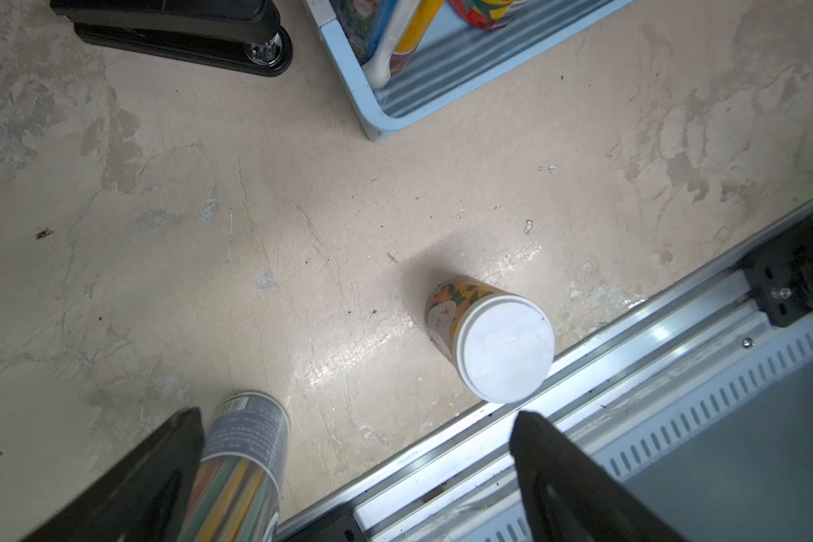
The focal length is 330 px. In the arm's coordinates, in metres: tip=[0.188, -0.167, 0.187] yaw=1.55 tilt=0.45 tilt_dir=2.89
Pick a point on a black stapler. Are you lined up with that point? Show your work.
Black stapler: at (191, 15)
Spot straight below the gripper: (338, 300)
Offset right in the picture: about -0.090 m
Offset up in the picture: about 0.174 m
Picture right, in the arm's axes = (cos(yaw), sin(yaw)) = (cos(1.55), sin(1.55)) = (0.021, 1.000)
Picture up, in the arm's axes = (-sin(yaw), cos(yaw)) = (-1.000, 0.021)
Move = offset right * picture right + offset up * picture up = -0.090 * (0.021, 1.000) + 0.174 * (-1.000, 0.021) = (-0.176, -0.086) m
Target = tip + move = (0.188, -0.167) + (-0.176, -0.086) = (0.012, -0.253) m
Length of the move = sqrt((-0.176)^2 + (-0.086)^2) = 0.196 m
Lined up (within 0.02 m)? 0.196 >= 0.02, so no
